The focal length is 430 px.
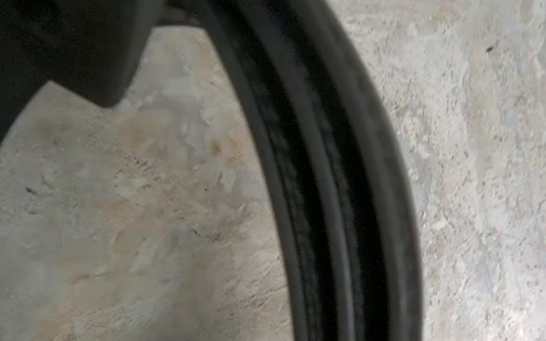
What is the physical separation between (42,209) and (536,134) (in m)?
0.188

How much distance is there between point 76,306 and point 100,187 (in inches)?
1.52

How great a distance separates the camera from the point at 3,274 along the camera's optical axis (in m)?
0.159

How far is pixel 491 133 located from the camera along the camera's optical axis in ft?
0.543

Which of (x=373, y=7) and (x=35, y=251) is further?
(x=373, y=7)

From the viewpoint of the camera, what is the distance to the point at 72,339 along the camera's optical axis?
15.1 cm

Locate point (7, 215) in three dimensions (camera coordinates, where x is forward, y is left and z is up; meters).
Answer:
(0.165, 0.086, -0.016)

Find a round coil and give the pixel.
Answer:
(340, 239)

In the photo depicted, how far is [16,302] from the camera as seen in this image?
0.512ft

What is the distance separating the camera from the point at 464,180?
0.160 meters

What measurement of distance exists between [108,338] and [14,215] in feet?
0.166

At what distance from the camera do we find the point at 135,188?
16.5 cm

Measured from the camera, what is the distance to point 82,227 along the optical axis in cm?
16.2

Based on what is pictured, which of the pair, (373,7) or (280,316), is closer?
(280,316)

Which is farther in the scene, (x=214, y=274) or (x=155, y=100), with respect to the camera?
(x=155, y=100)

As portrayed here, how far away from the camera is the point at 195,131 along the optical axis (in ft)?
0.558

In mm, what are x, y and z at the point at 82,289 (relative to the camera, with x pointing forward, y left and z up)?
(156, 62, -39)

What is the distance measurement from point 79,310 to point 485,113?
0.542ft
